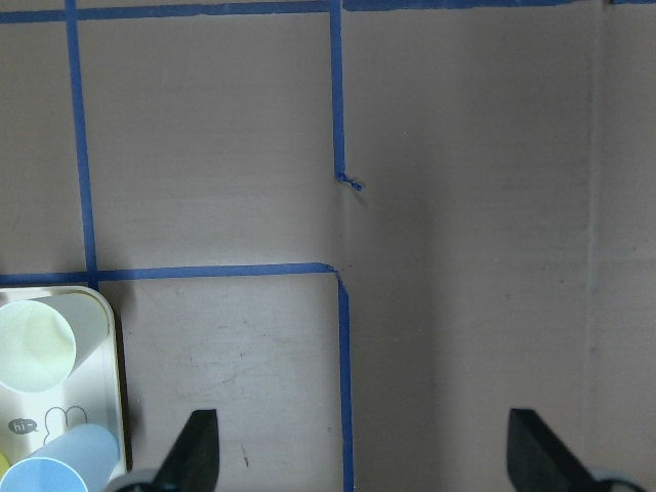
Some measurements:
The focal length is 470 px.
Input: Please tell me the depth of the point at <641, 126> as seen from the camera.
Output: Approx. 0.445 meters.
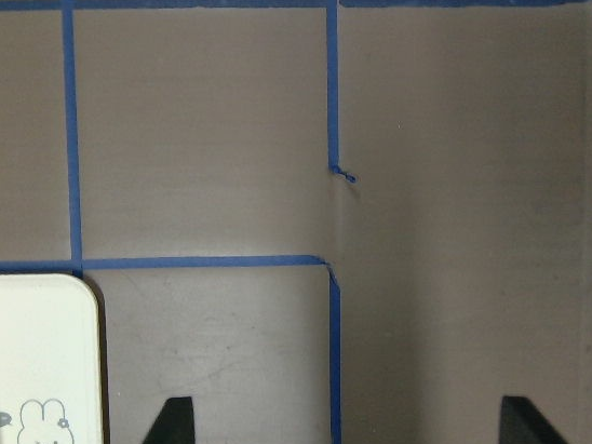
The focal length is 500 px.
Input: Please tell me the depth of the point at <91, 440> as seen from the camera.
Output: Approx. 0.487 meters.
